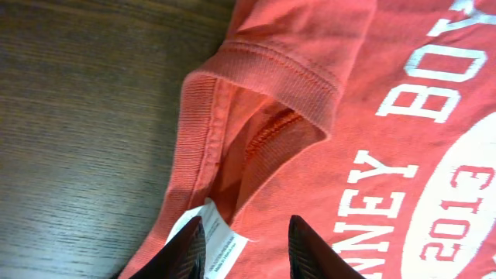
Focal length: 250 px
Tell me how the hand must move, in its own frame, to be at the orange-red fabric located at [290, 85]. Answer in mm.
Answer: right: 19, up: 45, forward: 37
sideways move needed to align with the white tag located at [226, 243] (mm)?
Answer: left: 11
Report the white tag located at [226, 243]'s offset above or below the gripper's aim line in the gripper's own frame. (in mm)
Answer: down: 38
